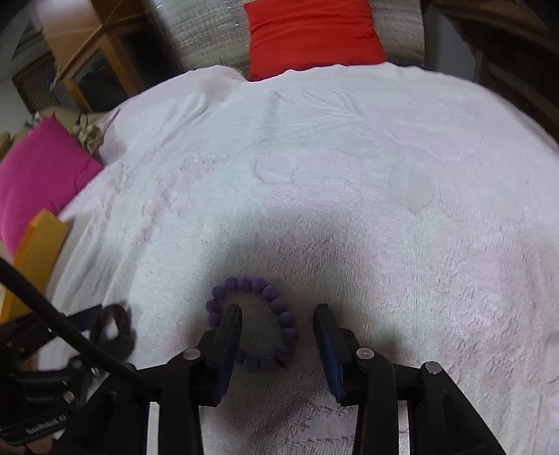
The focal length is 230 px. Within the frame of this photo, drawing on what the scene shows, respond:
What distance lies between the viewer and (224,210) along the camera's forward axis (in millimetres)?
186

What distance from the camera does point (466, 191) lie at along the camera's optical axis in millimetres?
143

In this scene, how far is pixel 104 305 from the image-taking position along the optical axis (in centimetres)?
16.7

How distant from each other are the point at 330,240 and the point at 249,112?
268 millimetres

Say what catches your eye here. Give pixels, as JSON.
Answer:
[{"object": "pink cushion", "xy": [32, 182]}, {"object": "purple bead bracelet", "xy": [267, 319]}, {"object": "band", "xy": [114, 323]}]

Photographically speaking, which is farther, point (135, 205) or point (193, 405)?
point (135, 205)

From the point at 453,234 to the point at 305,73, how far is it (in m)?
0.456

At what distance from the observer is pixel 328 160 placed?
19.1cm

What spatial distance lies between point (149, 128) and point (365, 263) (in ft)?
1.832

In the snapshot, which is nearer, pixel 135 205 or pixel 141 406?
pixel 141 406

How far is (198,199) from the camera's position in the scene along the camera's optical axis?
0.205m

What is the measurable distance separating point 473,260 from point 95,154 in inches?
33.31

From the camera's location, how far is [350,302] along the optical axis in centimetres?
11.9

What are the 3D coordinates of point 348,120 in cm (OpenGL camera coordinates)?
(7.6, 11.9, -23.2)

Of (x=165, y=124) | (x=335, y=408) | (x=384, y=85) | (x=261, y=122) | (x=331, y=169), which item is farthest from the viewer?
(x=165, y=124)

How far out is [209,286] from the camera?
147mm

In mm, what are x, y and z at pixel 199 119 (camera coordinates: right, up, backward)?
(-147, 204, -384)

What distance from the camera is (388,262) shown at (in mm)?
127
